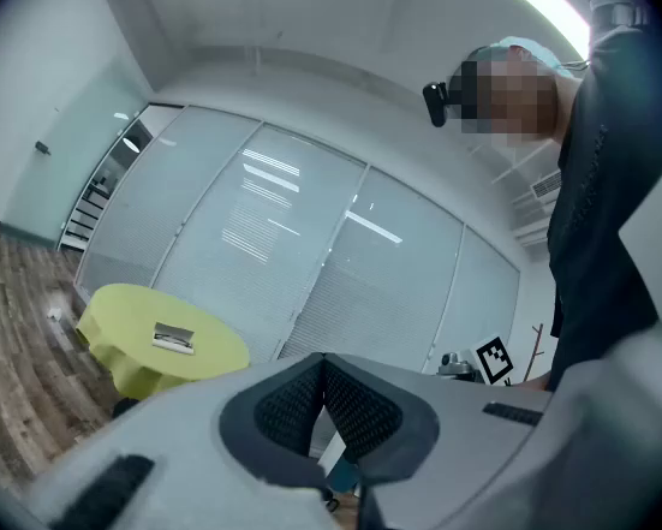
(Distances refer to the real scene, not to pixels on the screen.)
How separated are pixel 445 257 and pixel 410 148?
1.16 meters

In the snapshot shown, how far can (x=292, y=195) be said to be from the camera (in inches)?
52.52

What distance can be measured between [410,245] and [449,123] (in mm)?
2078

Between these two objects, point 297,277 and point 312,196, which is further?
point 312,196

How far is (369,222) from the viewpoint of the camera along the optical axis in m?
1.38

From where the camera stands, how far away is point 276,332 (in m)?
1.14

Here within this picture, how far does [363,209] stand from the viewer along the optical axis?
1.40m

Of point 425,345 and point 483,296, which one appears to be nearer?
point 425,345

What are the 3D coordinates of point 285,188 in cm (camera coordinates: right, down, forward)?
(-35.5, -60.7, 133.6)

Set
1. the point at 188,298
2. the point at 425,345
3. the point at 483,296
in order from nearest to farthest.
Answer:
the point at 188,298 < the point at 425,345 < the point at 483,296

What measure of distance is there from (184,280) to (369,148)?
192.3 centimetres

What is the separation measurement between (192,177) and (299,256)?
3.872 feet

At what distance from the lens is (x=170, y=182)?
46.37 inches

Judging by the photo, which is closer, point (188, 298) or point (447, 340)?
point (188, 298)

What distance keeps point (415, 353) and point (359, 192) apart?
4.418 feet

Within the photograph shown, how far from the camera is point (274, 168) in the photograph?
1354 millimetres

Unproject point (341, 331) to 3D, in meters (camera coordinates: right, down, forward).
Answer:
(0.076, 0.455, 1.207)

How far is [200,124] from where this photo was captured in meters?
1.32

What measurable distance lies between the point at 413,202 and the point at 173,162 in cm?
223.8

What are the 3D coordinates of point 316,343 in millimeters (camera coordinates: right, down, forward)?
(-95, 530, 1167)

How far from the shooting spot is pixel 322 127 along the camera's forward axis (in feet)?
4.90

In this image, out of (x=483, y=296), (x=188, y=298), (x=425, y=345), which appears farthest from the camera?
(x=483, y=296)

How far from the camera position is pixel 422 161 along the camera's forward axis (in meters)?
1.60
